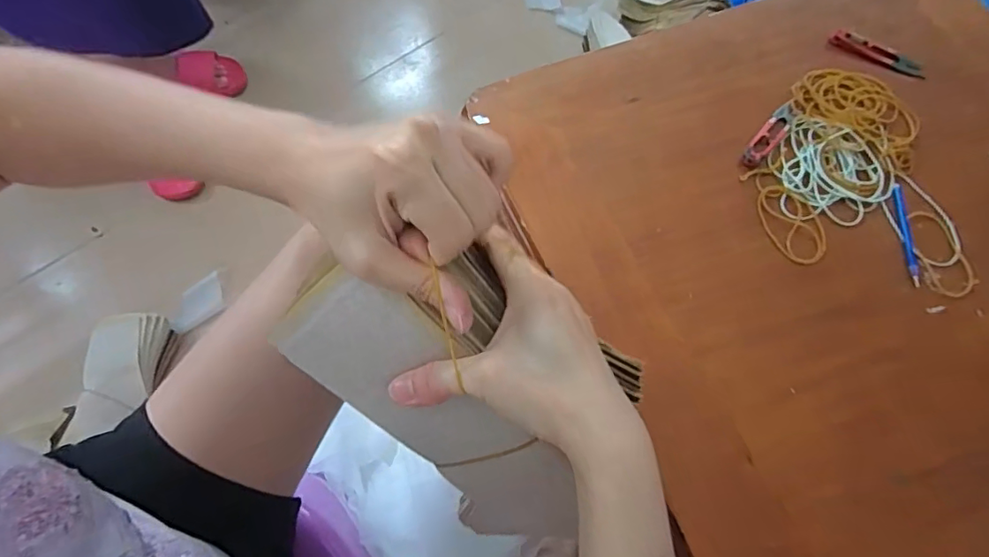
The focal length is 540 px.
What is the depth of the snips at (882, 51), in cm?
59.1
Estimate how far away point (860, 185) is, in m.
0.515
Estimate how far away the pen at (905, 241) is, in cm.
50.2
